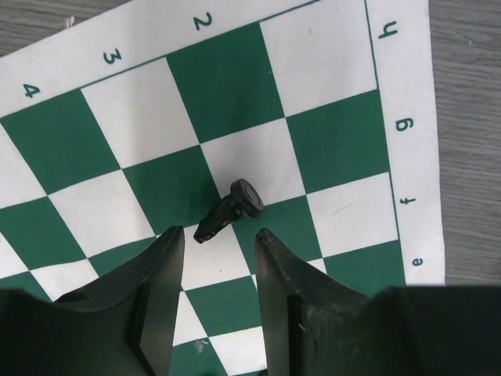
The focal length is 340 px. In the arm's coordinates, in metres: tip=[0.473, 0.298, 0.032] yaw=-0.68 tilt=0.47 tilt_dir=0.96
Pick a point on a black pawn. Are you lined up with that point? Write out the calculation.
Black pawn: pixel (243, 203)
Where the gripper would land: (217, 230)
Gap right in the picture: about 0.011 m
Gap up in the picture: about 0.014 m
Picture right, in the arm's axes = (cos(yaw), sin(yaw)) = (cos(-0.68), sin(-0.68)) = (0.778, -0.629)
Picture up, in the arm's axes = (-sin(yaw), cos(yaw)) = (0.629, 0.778)
Move = gap right * picture right + gap up * picture up = 0.011 * (0.778, -0.629) + 0.014 * (0.629, 0.778) = (0.017, 0.004) m
Goal = tip + move = (0.473, 0.298) + (0.017, 0.004) = (0.490, 0.302) m
Distance to move = sqrt(0.017^2 + 0.004^2) = 0.017 m
Lined up (within 0.02 m)? 0.017 < 0.02, so yes
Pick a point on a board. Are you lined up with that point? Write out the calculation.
Board: pixel (77, 148)
Where the gripper would land: (217, 230)
Gap right in the picture: about -0.060 m
Gap up in the picture: about 0.035 m
Picture right, in the arm's axes = (cos(yaw), sin(yaw)) = (cos(-0.68), sin(-0.68)) = (0.778, -0.629)
Picture up, in the arm's axes = (-sin(yaw), cos(yaw)) = (0.629, 0.778)
Move = gap right * picture right + gap up * picture up = -0.060 * (0.778, -0.629) + 0.035 * (0.629, 0.778) = (-0.025, 0.065) m
Goal = tip + move = (0.473, 0.298) + (-0.025, 0.065) = (0.448, 0.363) m
Distance to move = sqrt((-0.025)^2 + 0.065^2) = 0.070 m
Lined up (within 0.02 m)? 0.070 >= 0.02, so no
